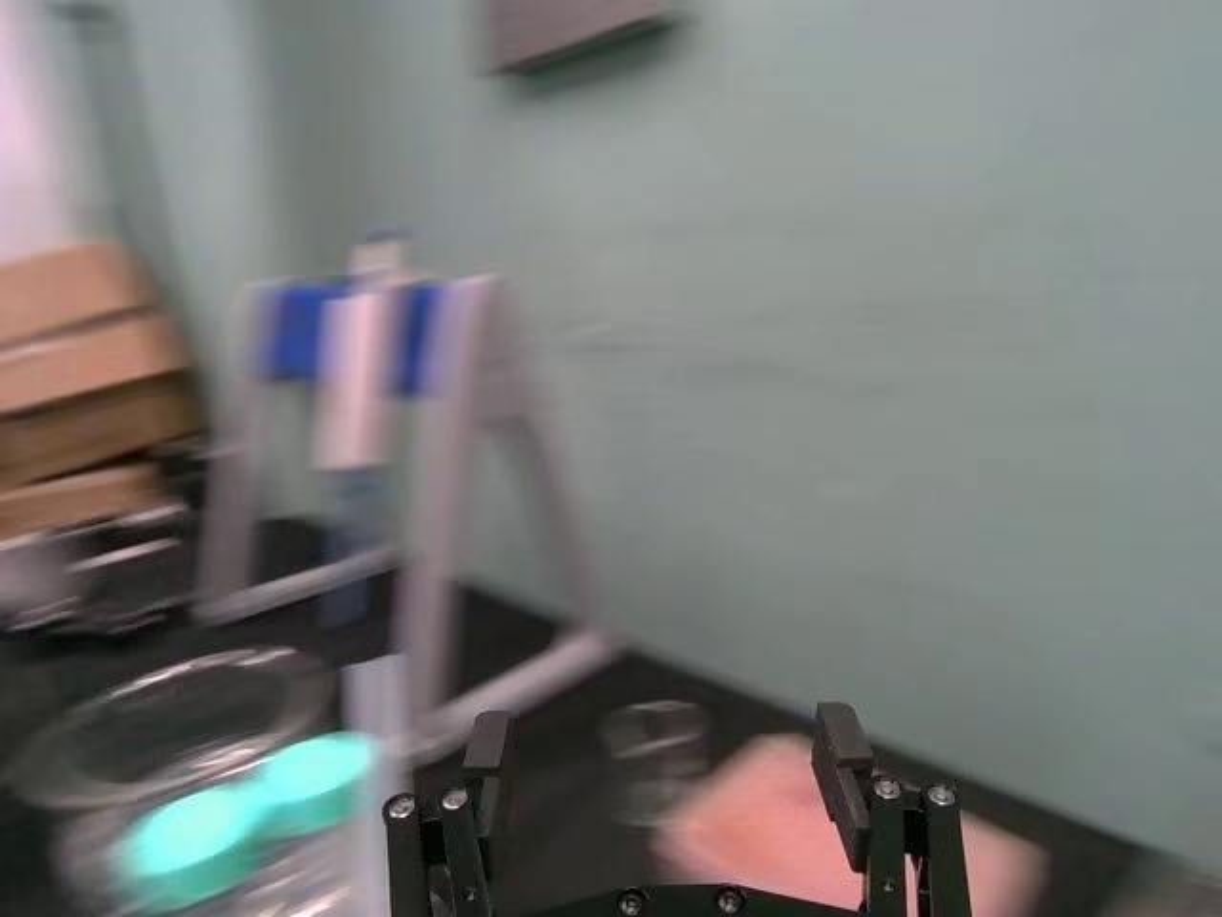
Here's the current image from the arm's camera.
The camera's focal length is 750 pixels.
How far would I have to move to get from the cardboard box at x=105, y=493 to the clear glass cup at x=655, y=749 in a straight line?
Around 64.0 inches
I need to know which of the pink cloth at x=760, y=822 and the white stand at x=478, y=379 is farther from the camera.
The white stand
